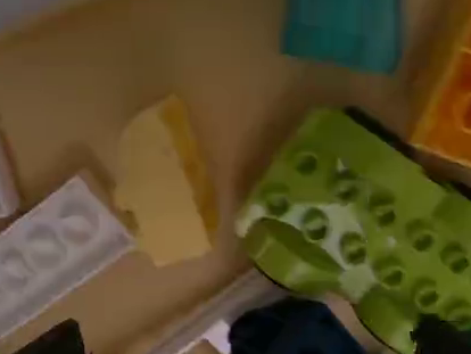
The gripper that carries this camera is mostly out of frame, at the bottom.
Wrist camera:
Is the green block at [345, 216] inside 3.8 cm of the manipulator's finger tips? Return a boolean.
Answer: False
